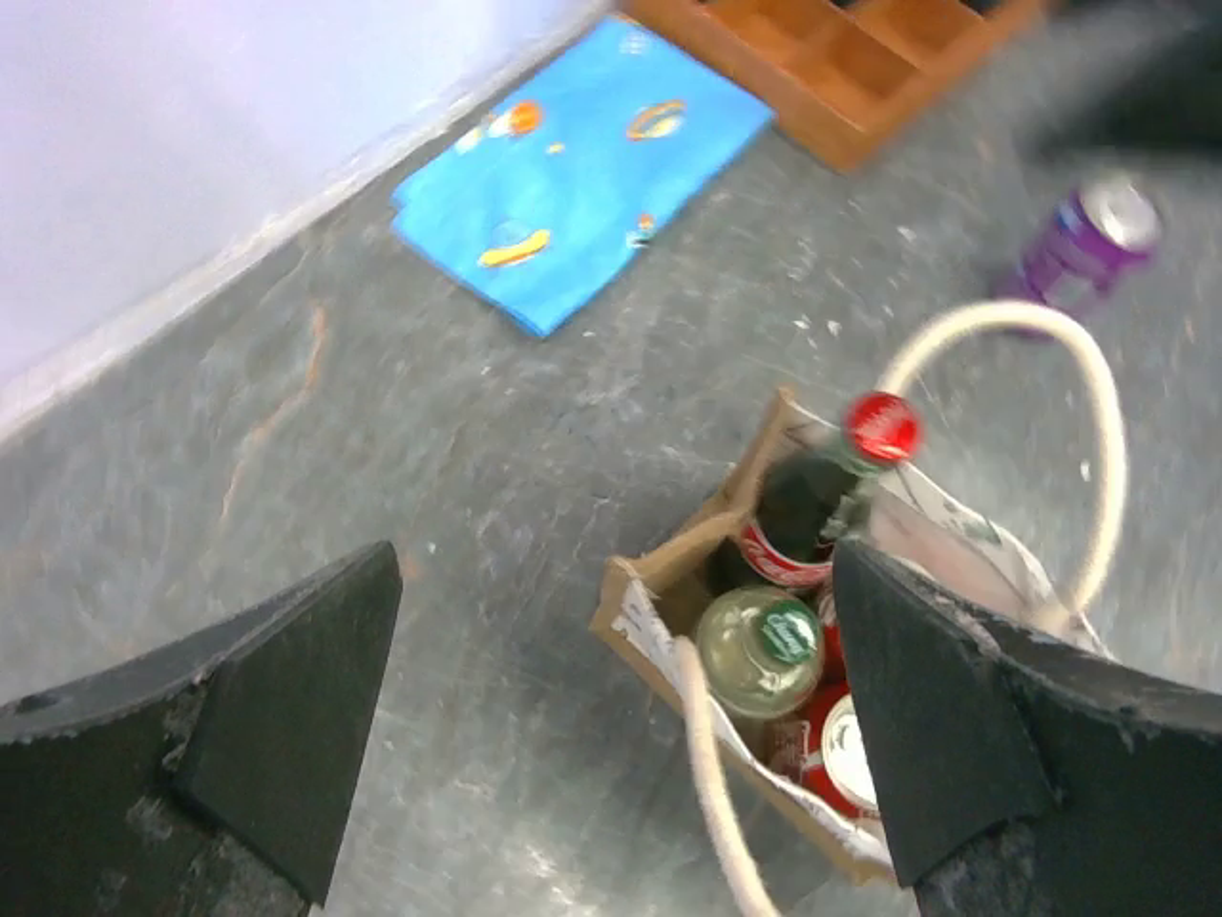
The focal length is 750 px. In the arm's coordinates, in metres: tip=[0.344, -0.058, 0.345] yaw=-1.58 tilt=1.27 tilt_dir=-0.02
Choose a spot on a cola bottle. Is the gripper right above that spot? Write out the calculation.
Cola bottle: pixel (812, 495)
Spot straight below the gripper: (611, 693)
Gap right in the picture ≈ 0.083 m
Gap up in the picture ≈ 0.062 m
Picture right, in the arm's axes = (cos(yaw), sin(yaw)) = (cos(-1.58), sin(-1.58)) = (-0.009, -1.000)
Picture up, in the arm's axes = (-sin(yaw), cos(yaw)) = (1.000, -0.009)
Move = gap right × picture right + gap up × picture up = 0.083 × (-0.009, -1.000) + 0.062 × (1.000, -0.009) = (0.061, -0.084) m
New position = tip + move = (0.344, -0.058) + (0.061, -0.084) = (0.405, -0.142) m
Distance to move = √(0.061² + (-0.084)²) = 0.104 m
Lined up (within 0.02 m)? 0.104 ≥ 0.02, so no
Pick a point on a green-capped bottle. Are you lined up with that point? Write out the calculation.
Green-capped bottle: pixel (757, 635)
Spot straight below the gripper: (611, 693)
Gap right in the picture ≈ 0.065 m
Gap up in the picture ≈ 0.013 m
Picture right, in the arm's axes = (cos(yaw), sin(yaw)) = (cos(-1.58), sin(-1.58)) = (-0.009, -1.000)
Picture up, in the arm's axes = (-sin(yaw), cos(yaw)) = (1.000, -0.009)
Move = gap right × picture right + gap up × picture up = 0.065 × (-0.009, -1.000) + 0.013 × (1.000, -0.009) = (0.012, -0.065) m
New position = tip + move = (0.344, -0.058) + (0.012, -0.065) = (0.356, -0.123) m
Distance to move = √(0.012² + (-0.065)²) = 0.066 m
Lined up (within 0.02 m)? 0.066 ≥ 0.02, so no
